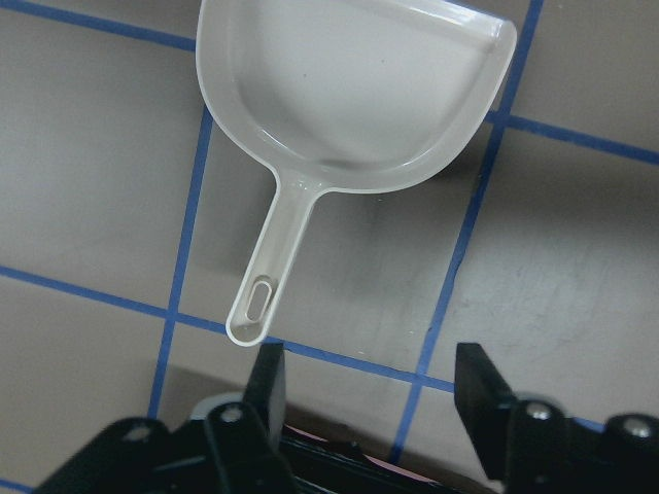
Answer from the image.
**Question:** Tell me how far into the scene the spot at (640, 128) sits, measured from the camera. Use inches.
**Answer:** 15.2 inches from the camera.

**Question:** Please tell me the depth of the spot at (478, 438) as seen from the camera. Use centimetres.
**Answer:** Estimated at 13.0 centimetres.

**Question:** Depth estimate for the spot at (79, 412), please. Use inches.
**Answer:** 18.7 inches from the camera.

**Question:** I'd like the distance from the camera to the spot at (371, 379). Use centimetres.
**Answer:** 44.6 centimetres.

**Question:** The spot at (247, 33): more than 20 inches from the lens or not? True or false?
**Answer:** False

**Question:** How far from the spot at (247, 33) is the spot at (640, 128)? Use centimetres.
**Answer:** The distance is about 32.5 centimetres.

